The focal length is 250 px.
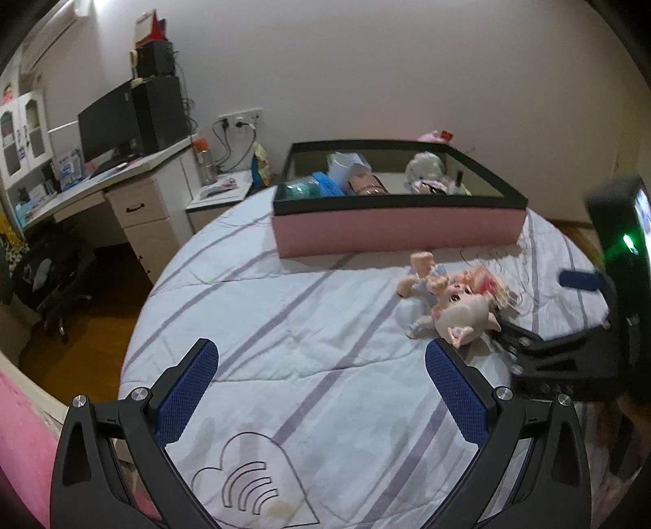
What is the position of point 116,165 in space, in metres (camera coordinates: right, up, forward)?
(-1.077, 0.545, 0.917)

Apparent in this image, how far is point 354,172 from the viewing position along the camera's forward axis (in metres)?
0.27

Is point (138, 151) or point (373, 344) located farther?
point (138, 151)

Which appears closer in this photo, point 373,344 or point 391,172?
point 373,344

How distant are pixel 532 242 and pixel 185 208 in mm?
1208

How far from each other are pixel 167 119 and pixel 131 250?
1.23m

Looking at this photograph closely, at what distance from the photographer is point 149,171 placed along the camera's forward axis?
0.75 m

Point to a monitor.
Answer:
[110, 125]

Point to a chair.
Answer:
(53,276)

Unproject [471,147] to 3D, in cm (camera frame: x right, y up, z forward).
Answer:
(93.3, 74.1, 120.2)

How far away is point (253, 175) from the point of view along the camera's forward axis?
112.9 cm

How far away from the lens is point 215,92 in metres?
0.99

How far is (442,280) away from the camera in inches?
5.90

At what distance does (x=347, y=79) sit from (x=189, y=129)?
0.85 m

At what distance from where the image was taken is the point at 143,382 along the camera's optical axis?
0.13 meters

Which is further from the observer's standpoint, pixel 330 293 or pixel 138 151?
pixel 138 151

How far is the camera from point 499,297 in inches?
5.72

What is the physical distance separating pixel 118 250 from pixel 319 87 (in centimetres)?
196.0

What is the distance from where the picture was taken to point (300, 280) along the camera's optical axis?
8.22 inches
